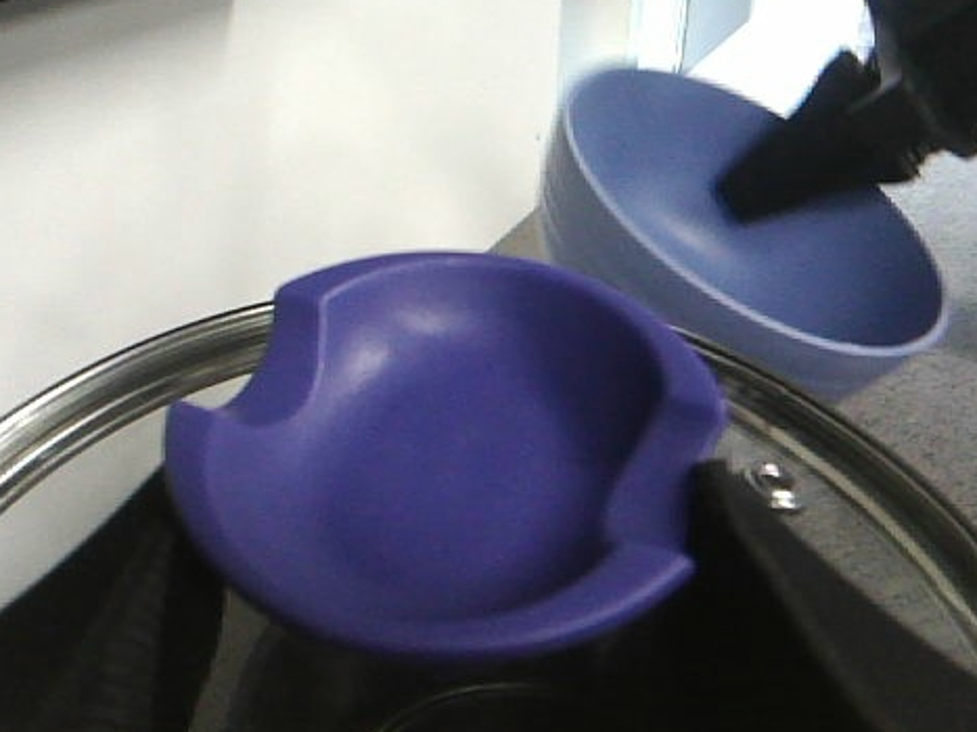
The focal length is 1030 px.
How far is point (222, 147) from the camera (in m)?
0.505
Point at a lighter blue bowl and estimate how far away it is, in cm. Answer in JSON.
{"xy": [823, 293], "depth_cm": 38.8}
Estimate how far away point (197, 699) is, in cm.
11.5
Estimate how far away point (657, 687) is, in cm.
12.2
